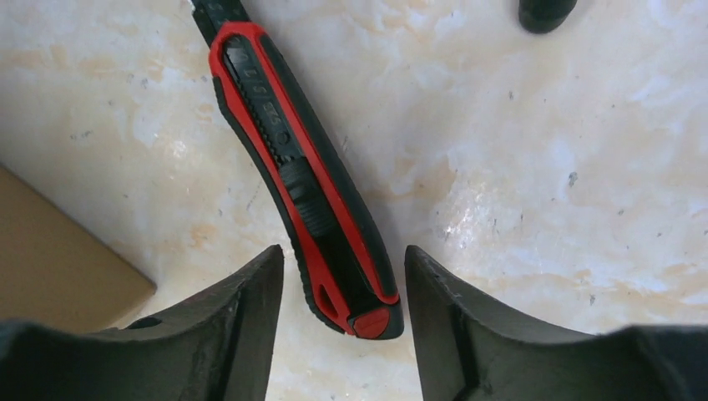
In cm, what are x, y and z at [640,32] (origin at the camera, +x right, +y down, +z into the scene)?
(11.3, -6.7, 14.1)

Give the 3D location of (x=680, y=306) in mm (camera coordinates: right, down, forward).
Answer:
(145, 46, 159)

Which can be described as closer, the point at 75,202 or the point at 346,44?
the point at 346,44

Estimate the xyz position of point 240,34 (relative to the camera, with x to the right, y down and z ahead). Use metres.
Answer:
(-0.044, -0.065, 0.138)

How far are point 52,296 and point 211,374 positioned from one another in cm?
10.9

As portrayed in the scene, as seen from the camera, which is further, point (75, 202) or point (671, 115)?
point (75, 202)

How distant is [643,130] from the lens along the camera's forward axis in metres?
0.147

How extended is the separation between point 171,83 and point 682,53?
212mm

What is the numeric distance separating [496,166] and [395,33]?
7.0cm

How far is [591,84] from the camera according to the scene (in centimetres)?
14.6

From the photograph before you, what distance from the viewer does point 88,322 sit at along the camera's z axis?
14.2 cm

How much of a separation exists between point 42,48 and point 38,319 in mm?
121

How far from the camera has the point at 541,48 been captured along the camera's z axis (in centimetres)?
14.5

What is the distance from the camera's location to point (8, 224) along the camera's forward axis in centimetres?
15.2

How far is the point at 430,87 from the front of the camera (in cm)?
15.1

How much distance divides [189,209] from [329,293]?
0.080m

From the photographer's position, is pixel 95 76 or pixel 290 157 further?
pixel 95 76

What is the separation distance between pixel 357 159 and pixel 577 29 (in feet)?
0.335

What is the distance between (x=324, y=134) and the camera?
0.144m

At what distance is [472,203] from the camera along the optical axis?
159 mm

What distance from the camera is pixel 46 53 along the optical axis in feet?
0.537
